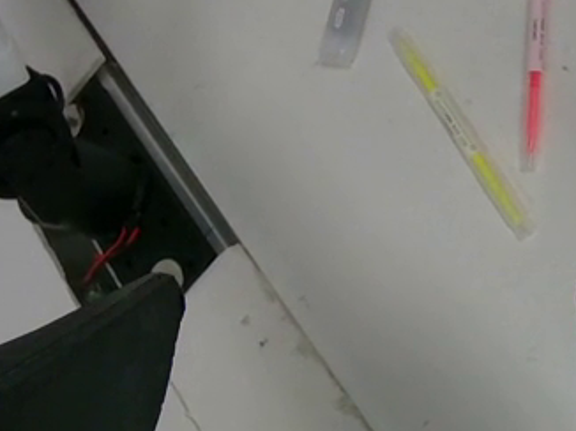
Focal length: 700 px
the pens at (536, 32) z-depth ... 36.2 centimetres.
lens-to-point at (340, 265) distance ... 41.9 centimetres.
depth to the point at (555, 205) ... 34.8 centimetres.
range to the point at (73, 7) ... 61.8 centimetres.
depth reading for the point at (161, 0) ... 55.1 centimetres.
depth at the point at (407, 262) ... 39.3 centimetres.
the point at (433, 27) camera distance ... 40.8 centimetres.
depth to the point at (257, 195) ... 46.4 centimetres.
